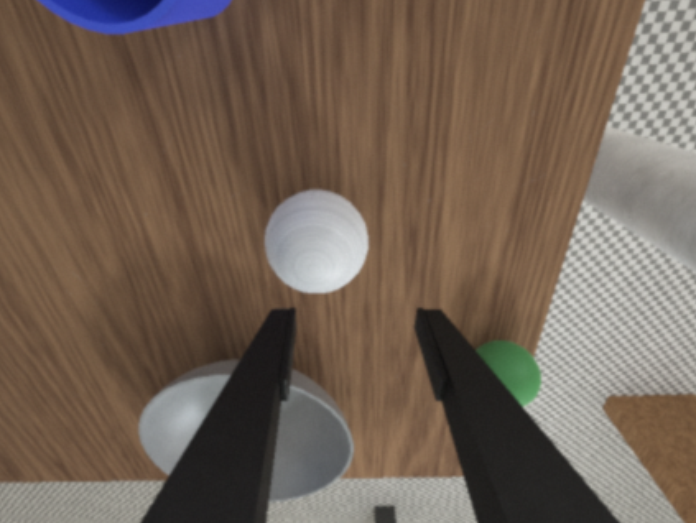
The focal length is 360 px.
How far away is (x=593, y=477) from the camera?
2023 mm

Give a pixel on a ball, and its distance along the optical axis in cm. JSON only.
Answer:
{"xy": [316, 240], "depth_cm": 20.5}

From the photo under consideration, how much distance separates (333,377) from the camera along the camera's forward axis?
35.8cm

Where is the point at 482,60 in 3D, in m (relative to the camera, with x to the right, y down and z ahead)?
(0.080, -0.121, 0.216)

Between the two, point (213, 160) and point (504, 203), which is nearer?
point (213, 160)

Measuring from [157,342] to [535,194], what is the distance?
346mm

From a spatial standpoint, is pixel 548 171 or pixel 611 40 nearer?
pixel 611 40

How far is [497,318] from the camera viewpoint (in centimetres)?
32.1

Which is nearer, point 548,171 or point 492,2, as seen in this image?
point 492,2

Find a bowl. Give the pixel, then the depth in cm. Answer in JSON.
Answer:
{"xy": [300, 439], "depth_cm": 38.8}

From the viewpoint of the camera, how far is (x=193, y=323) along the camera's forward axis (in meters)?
0.32

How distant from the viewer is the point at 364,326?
1.062 ft

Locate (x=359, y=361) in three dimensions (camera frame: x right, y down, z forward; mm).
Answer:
(10, 96, 346)

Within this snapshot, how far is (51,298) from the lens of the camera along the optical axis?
0.993 feet

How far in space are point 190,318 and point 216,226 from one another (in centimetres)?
10.0

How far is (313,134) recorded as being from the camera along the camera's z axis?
0.24 metres

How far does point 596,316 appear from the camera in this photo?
1428 mm

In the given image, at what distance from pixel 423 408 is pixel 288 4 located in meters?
0.37

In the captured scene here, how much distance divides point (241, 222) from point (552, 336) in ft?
5.07
